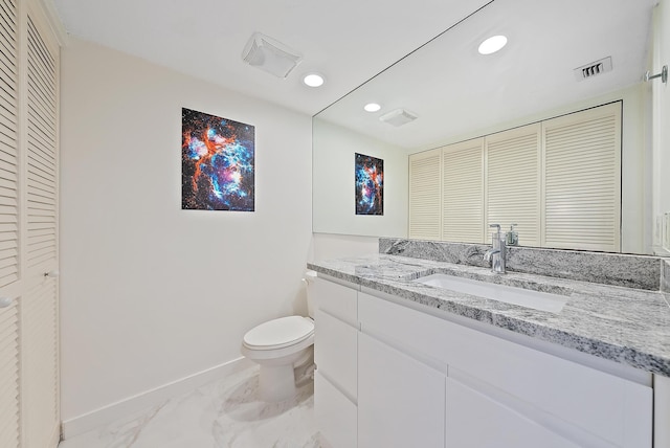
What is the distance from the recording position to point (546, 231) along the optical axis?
1.09 m

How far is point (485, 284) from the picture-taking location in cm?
108

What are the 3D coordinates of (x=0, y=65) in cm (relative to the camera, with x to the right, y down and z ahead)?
(-114, -54, 85)

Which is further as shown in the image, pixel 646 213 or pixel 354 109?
pixel 354 109

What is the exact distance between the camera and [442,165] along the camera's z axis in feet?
4.73

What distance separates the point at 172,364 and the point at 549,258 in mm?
2265

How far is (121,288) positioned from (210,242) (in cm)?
57

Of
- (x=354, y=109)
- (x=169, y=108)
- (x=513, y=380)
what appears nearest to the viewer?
(x=513, y=380)

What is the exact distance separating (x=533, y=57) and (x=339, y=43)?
99 cm

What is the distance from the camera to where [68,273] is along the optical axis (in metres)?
1.38

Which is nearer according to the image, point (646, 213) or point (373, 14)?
point (646, 213)

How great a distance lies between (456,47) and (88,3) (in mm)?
1876

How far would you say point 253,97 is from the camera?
205cm

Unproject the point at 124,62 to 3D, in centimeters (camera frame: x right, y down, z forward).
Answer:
(-130, -99, 153)

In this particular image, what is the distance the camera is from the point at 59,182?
1345mm

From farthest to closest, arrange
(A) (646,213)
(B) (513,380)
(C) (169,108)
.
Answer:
(C) (169,108) → (A) (646,213) → (B) (513,380)

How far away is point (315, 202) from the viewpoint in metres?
2.42

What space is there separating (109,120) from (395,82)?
1818 millimetres

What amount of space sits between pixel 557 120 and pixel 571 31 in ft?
1.27

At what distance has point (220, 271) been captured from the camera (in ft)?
6.22

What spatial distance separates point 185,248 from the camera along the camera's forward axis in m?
1.76

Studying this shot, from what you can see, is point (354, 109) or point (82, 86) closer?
point (82, 86)

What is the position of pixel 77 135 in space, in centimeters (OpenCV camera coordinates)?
(-144, -50, 140)
